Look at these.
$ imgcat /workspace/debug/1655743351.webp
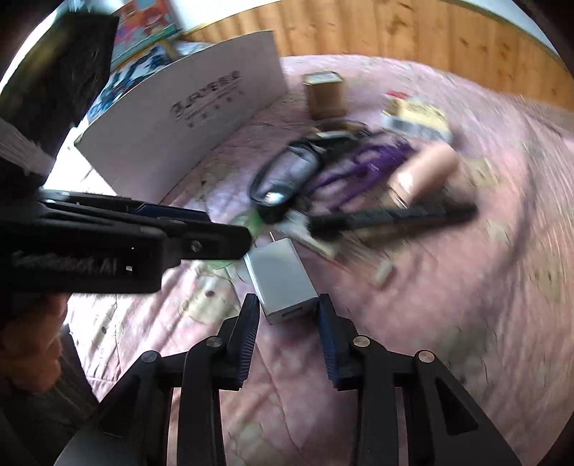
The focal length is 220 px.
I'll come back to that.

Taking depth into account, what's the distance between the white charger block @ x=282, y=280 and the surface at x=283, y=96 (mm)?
306
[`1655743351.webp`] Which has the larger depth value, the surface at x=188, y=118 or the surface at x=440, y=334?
surface at x=188, y=118
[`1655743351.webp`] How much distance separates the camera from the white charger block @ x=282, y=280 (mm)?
118
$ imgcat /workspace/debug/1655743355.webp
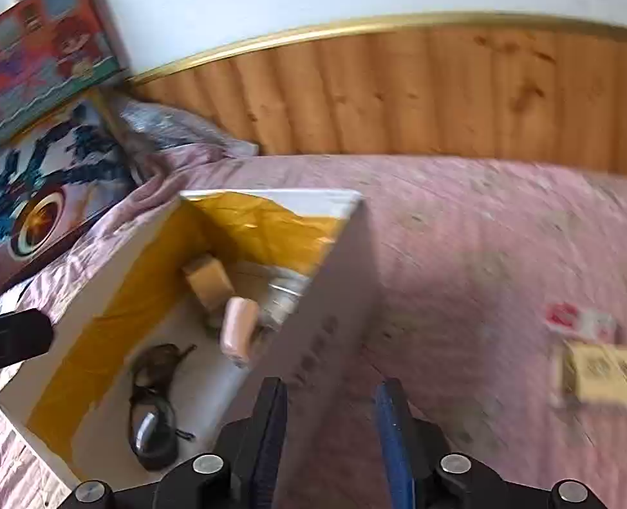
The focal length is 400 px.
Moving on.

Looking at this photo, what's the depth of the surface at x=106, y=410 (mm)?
350
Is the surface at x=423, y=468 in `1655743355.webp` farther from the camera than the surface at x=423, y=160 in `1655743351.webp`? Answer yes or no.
No
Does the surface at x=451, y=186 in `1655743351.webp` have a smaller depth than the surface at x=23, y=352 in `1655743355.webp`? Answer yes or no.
No
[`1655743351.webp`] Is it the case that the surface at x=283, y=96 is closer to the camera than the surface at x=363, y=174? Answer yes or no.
No
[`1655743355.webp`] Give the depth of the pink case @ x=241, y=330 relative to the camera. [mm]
365
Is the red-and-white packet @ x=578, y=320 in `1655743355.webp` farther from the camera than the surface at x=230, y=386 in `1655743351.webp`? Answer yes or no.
Yes
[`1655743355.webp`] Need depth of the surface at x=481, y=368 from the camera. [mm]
303
